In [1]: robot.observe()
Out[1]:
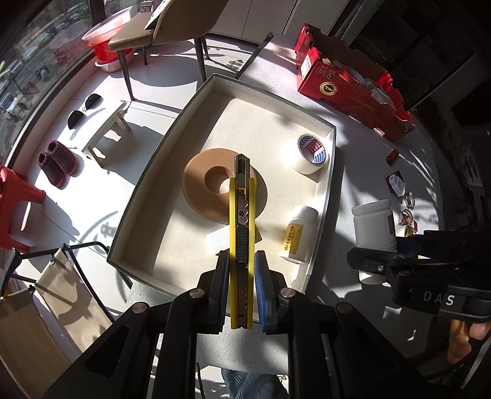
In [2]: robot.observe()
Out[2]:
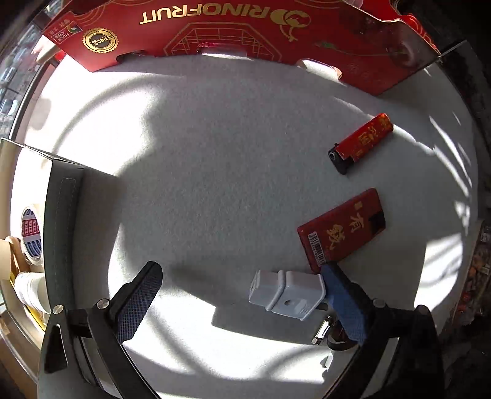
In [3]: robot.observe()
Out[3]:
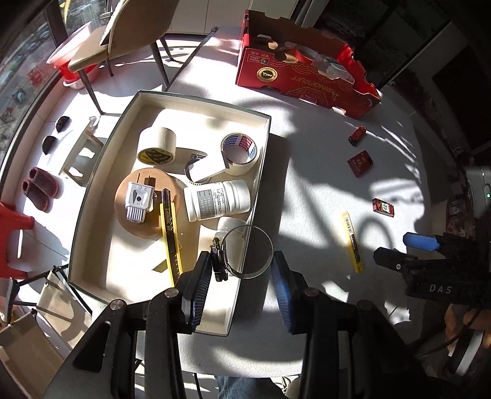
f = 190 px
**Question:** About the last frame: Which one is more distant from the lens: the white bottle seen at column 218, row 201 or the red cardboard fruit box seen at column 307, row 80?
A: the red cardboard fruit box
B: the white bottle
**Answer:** A

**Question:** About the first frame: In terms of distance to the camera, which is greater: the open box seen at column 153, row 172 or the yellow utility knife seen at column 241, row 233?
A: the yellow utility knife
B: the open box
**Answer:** B

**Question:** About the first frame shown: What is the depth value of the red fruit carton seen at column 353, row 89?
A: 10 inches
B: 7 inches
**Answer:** A

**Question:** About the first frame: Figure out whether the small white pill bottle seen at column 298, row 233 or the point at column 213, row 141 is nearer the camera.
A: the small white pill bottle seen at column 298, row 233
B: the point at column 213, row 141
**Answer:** A

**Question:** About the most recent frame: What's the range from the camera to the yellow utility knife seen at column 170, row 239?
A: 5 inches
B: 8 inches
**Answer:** B

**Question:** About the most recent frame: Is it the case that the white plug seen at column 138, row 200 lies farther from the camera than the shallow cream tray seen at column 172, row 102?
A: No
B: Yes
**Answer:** A

